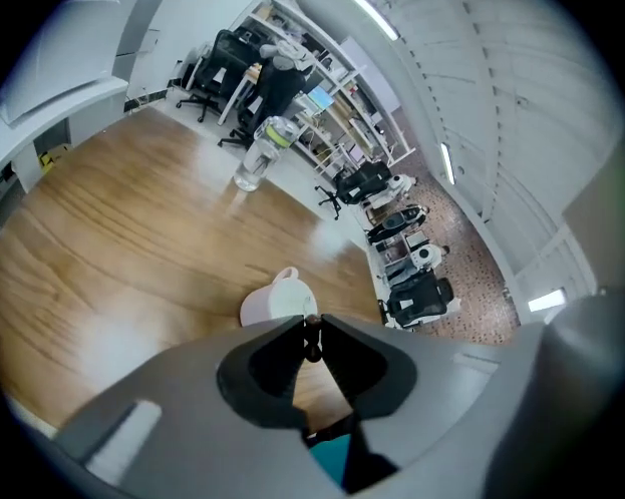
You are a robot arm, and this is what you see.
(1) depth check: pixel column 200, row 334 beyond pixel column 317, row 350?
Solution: yes
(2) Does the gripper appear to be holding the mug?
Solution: No, the gripper's jaws do not appear to be gripping the mug, which rests on the tabletop beyond them.
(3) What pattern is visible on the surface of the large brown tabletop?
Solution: The tabletop displays a wood-grain pattern with darker streaks.
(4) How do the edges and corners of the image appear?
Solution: The corners are darkened, and the view is curved as though seen through a wide-angle lens.
